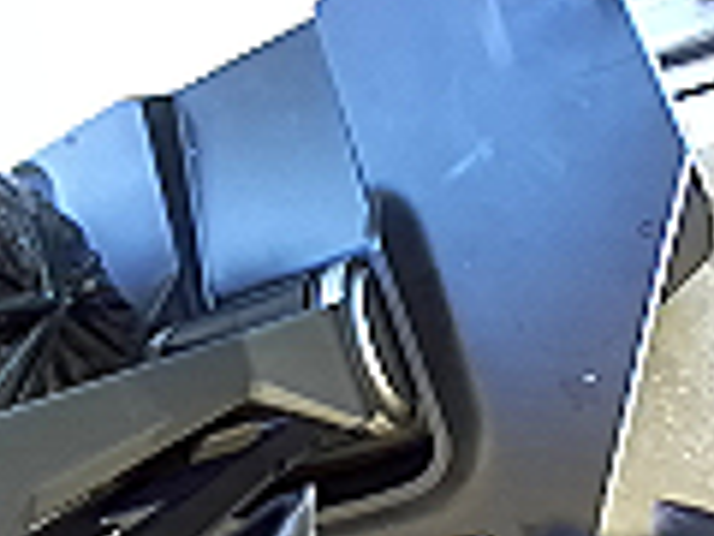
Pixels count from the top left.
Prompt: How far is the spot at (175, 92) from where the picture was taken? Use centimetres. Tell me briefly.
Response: The spot at (175, 92) sits 57.0 centimetres from the camera.

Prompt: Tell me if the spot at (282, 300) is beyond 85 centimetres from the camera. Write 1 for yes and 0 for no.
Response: 0

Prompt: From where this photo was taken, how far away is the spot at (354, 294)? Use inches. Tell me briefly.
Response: The z-distance from the camera to the spot at (354, 294) is 13.8 inches.

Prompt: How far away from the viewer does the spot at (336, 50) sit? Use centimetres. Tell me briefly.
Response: The camera is separated from the spot at (336, 50) by 46.2 centimetres.

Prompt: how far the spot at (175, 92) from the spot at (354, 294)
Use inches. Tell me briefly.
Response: The Euclidean distance from the spot at (175, 92) to the spot at (354, 294) measures 13.7 inches.

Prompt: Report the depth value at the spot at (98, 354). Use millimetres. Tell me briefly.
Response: The distance from the camera to the spot at (98, 354) is 345 millimetres.

